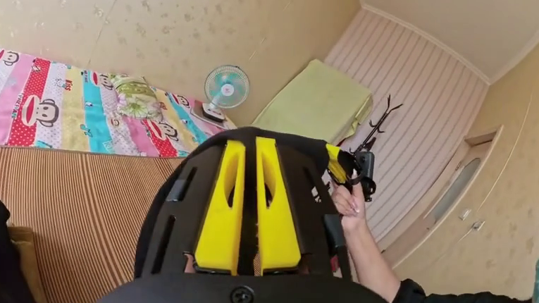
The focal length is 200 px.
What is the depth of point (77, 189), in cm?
45.4
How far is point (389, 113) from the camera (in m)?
2.21
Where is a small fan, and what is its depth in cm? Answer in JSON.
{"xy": [226, 87], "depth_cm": 153.3}
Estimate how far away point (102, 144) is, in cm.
66.9
